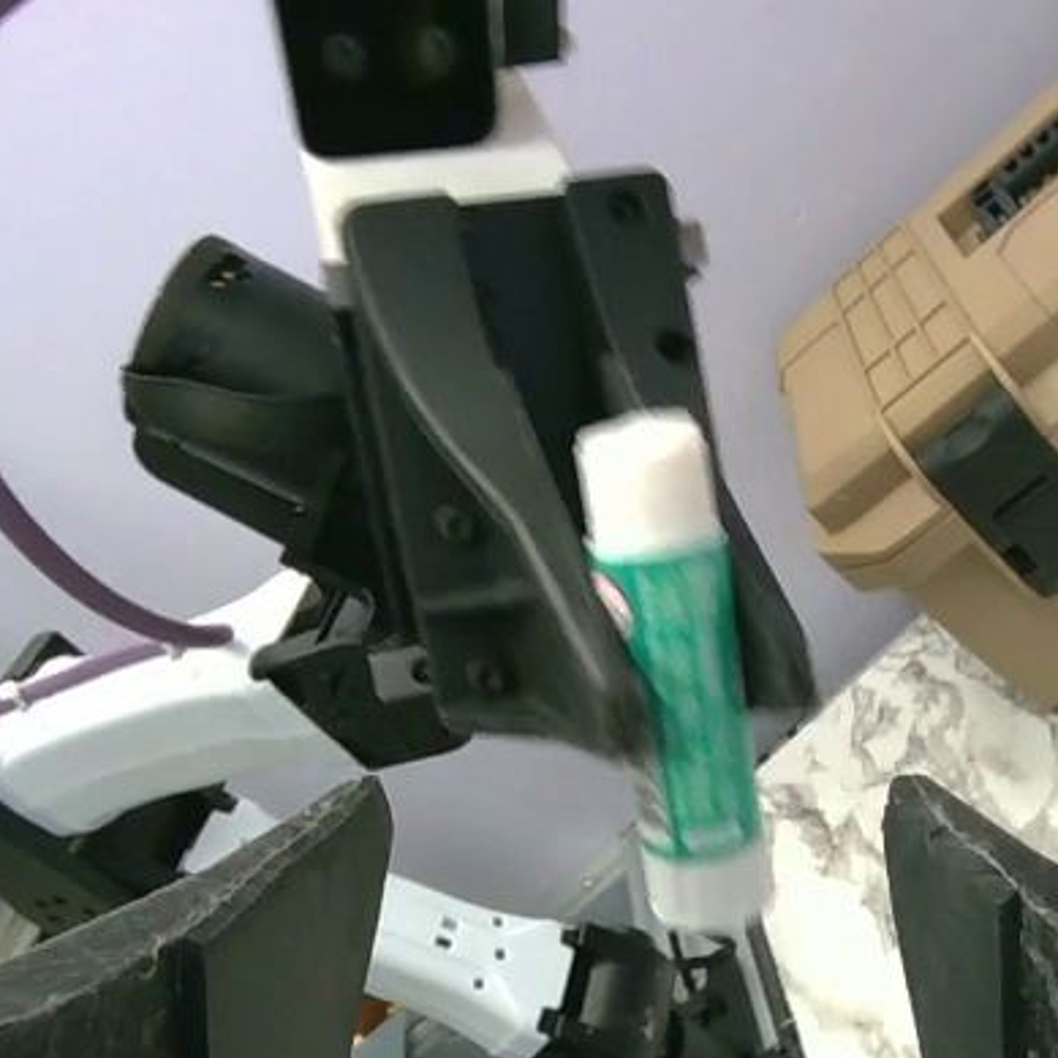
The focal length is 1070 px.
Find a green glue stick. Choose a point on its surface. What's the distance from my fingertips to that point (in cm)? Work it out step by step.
Where the fingertips would meet: at (632, 800), depth ≈ 14.9 cm
Green glue stick: at (670, 654), depth ≈ 14.7 cm
Ahead = object depth - fingertip depth = 14.7 - 14.9 = -0.2 cm
Right of the fingertips ≈ 0.5 cm
Down from the fingertips ≈ -2.0 cm
Straight-line distance = √(ahead² + right² + down²) = √((-0.2)² + 0.5² + (-2.0)²) = 2.1 cm
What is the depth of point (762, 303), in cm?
69.6
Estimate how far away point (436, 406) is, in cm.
18.2
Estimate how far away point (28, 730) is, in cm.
42.1
